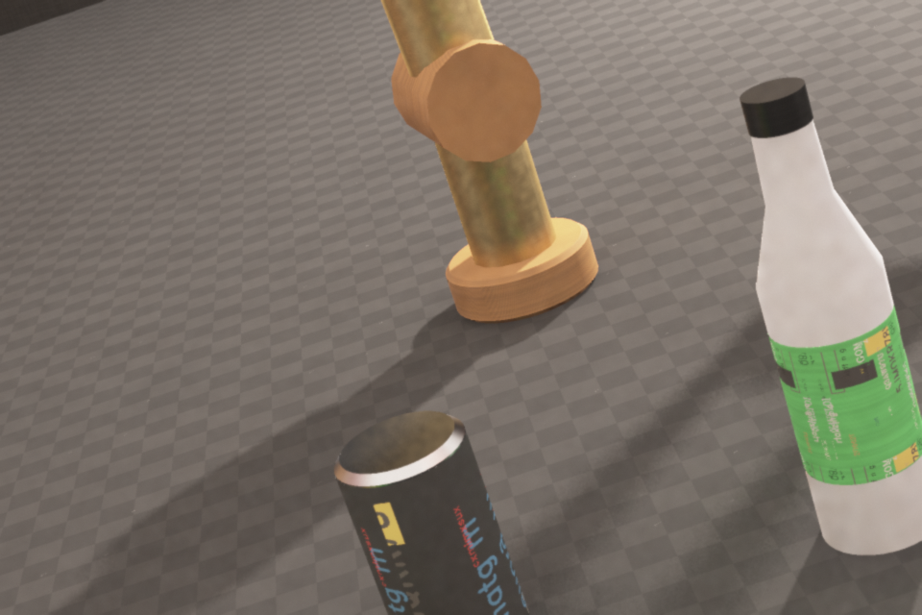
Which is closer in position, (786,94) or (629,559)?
(786,94)

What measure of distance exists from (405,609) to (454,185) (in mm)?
466

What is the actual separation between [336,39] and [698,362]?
1.25 m

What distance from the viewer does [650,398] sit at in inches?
43.60

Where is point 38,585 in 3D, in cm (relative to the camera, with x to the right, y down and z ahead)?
(-26.2, 17.3, 113.2)

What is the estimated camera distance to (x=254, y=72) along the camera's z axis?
88.99 inches

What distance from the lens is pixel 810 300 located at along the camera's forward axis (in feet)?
2.72

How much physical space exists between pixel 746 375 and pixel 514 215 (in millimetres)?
246

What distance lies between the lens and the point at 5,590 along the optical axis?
1.14m

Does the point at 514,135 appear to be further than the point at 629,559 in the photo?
Yes

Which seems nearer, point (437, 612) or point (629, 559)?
point (437, 612)

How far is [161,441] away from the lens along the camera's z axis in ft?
4.20

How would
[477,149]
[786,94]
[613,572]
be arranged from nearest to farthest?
[786,94] → [613,572] → [477,149]

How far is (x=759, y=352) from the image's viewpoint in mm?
1119

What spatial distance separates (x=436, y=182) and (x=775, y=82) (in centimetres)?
81.5

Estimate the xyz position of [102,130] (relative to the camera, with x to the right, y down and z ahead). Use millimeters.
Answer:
(-439, -217, 2228)

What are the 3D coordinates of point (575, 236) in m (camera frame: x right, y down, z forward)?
(0.082, -0.050, 1.296)

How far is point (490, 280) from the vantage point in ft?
4.17

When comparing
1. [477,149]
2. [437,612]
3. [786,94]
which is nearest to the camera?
[786,94]

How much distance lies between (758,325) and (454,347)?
22.7cm

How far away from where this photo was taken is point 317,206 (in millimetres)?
1673

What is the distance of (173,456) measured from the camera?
1.25 metres

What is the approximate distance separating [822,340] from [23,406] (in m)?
0.78
